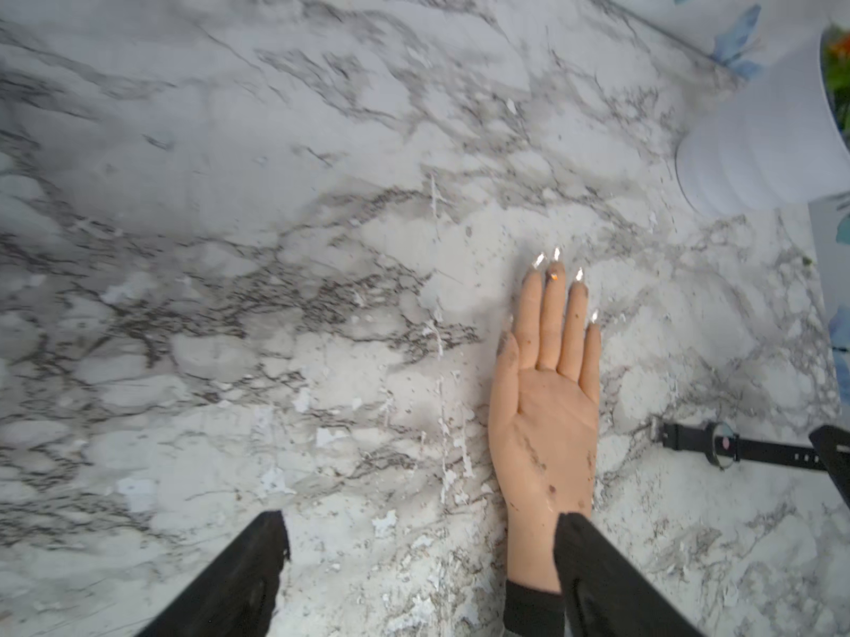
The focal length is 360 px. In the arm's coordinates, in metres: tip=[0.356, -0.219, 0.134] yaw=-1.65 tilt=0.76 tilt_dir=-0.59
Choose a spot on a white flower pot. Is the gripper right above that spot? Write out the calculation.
White flower pot: pixel (764, 155)
Going straight down, the gripper lands at: (326, 456)
Error right in the picture ≈ 0.349 m
Error up in the picture ≈ 0.221 m
Picture right, in the arm's axes = (cos(yaw), sin(yaw)) = (cos(-1.65), sin(-1.65)) = (-0.079, -0.997)
Picture up, in the arm's axes = (-sin(yaw), cos(yaw)) = (0.997, -0.079)
Move = error right × picture right + error up × picture up = 0.349 × (-0.079, -0.997) + 0.221 × (0.997, -0.079) = (0.193, -0.365) m
Target = tip + move = (0.356, -0.219) + (0.193, -0.365) = (0.549, -0.584) m
Length of the move = √(0.193² + (-0.365)²) = 0.413 m
Lined up (within 0.02 m)? 0.413 ≥ 0.02, so no
